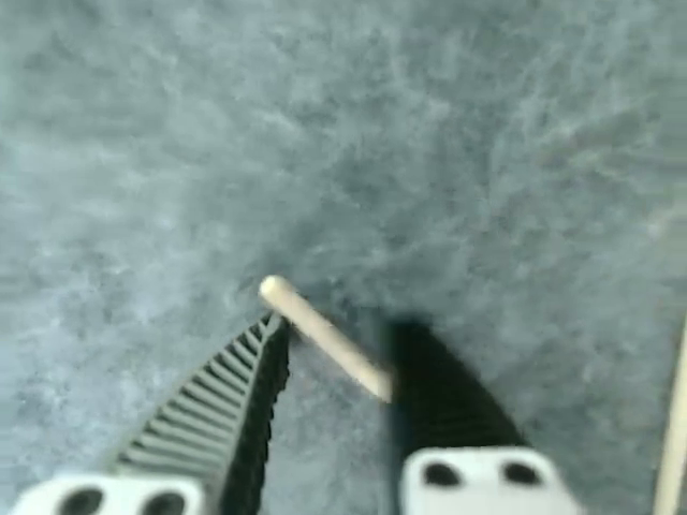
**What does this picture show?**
A gripper with two dark fingers is positioned around a short pale stick on a mottled grey surface, with another pale stick at the right edge.

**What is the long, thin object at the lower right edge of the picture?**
A pale, wooden-looking stick

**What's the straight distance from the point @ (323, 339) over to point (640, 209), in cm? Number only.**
7.8

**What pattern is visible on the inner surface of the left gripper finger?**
Parallel ridges

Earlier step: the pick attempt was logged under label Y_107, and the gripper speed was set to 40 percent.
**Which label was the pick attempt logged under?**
Y_107

